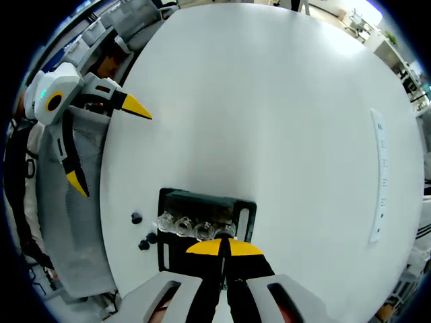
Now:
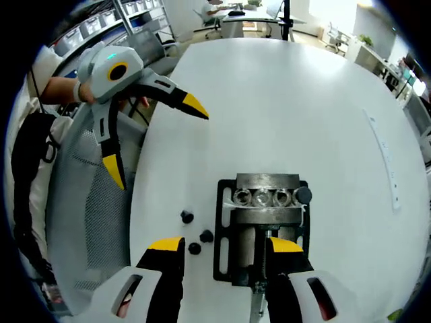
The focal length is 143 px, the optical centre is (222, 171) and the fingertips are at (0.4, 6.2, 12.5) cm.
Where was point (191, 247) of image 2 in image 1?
[141, 244]
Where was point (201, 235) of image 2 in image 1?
[147, 236]
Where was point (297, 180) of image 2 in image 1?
[229, 214]
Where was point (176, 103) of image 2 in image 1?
[117, 107]
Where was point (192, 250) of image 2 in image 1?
[142, 247]
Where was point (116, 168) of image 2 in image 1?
[77, 182]
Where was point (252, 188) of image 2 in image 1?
[176, 215]
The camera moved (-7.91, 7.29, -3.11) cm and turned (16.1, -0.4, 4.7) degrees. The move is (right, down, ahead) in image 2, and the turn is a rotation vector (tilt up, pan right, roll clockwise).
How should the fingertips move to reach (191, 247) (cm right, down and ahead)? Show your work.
Same point in image 1: (141, 244)
Lens distortion: too large to triangulate
Depth ~ 17.9 cm
Right of the camera ~ -4.4 cm
Down from the camera ~ 10.7 cm
From the fingertips = (right, down, depth) - fingertips = (-4.4, 10.7, 17.9) - (0.4, 6.2, 12.5) = (-4.8, 4.5, 5.4) cm
Between the fingers? no
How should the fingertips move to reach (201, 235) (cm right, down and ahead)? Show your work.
Same point in image 1: (147, 236)
Lens distortion: too large to triangulate
Depth ~ 18.3 cm
Right of the camera ~ -2.9 cm
Down from the camera ~ 8.9 cm
From the fingertips = (right, down, depth) - fingertips = (-2.9, 8.9, 18.3) - (0.4, 6.2, 12.5) = (-3.3, 2.7, 5.8) cm
Between the fingers? no
